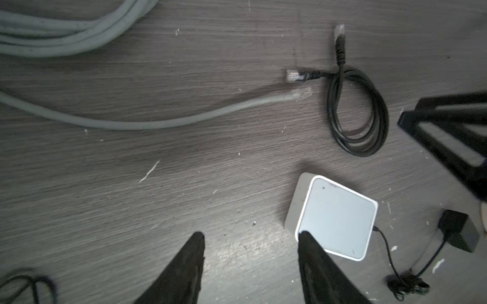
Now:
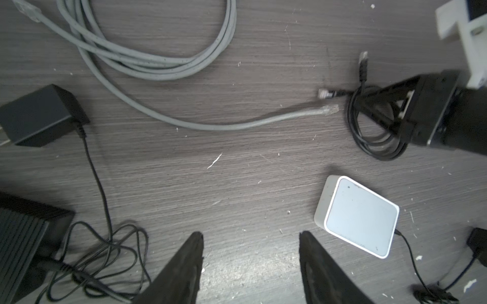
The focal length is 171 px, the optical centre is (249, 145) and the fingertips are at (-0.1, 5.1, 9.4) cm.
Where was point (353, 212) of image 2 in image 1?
[328, 216]
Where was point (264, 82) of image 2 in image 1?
[215, 59]
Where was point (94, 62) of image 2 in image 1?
out of view
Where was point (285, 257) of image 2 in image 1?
[251, 275]
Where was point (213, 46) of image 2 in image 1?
[128, 3]
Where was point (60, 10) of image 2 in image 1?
out of view
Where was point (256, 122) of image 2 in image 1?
[206, 115]
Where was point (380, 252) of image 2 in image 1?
[357, 255]
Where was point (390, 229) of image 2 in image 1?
[368, 228]
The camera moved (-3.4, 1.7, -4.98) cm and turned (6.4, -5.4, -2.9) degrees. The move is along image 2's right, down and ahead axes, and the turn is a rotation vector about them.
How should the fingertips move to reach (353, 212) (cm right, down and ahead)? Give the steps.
Match in image 1: (328, 216)
Lens distortion: small
Without the rotation = (328, 216) rotated by (-6.4, 5.4, 2.9) degrees = (349, 249)
Parallax in y = 249 − 212 = 37 px
Pixels from centre = 249 − 145 = 104 px
Depth = (focal length × move down − pixels from centre × move ahead) ÷ parallax = (171 × 1.7 − 104 × (-4.98)) ÷ 37 = (290.7 − (-517.92)) ÷ 37 = 808.62 ÷ 37 = 21.9 cm
Right of the camera ≈ 13.3 cm
Down from the camera ≈ 8.2 cm
Offset = (right, down, depth) − fingertips = (13.3, 8.2, 21.9) − (-0.1, 5.1, 9.4) = (13.4, 3.1, 12.5) cm
Is that point where the fingertips would close? no
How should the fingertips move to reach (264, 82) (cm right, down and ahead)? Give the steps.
Match in image 1: (215, 59)
Lens distortion: small
Without the rotation = (215, 59) rotated by (-6.4, 5.4, 2.9) degrees = (236, 82)
Parallax in x = 236 − 264 = -28 px
Pixels from centre = 236 − 249 = -13 px
Depth = (focal length × move right − pixels from centre × move ahead) ÷ parallax = (171 × (-3.4) − (-13) × (-4.98)) ÷ (-28) = (-581.4 − 64.74) ÷ (-28) = -646.14 ÷ (-28) = 23.1 cm
Right of the camera ≈ 2.1 cm
Down from the camera ≈ -7.9 cm
Offset = (right, down, depth) − fingertips = (2.1, -7.9, 23.1) − (-0.1, 5.1, 9.4) = (2.2, -13.0, 13.7) cm
Is that point where the fingertips would close? no
